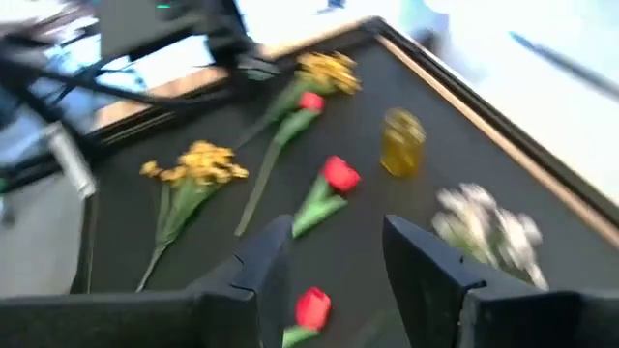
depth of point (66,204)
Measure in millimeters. Close to 628 millimeters.
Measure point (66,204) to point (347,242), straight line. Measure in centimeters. Looks like 57.7 centimeters.
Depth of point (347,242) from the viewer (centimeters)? That's 47.0 centimeters.
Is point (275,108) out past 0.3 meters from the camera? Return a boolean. True
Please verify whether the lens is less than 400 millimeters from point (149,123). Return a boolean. False
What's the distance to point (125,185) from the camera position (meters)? Roughly 0.630 meters from the viewpoint.
